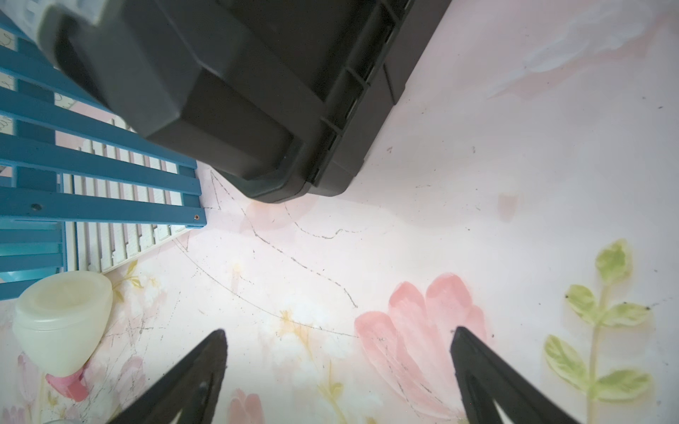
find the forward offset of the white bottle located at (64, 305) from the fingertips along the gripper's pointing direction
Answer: 14.3 cm
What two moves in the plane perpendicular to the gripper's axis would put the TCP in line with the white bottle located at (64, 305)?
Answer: Left by 33.3 cm, down by 14.2 cm
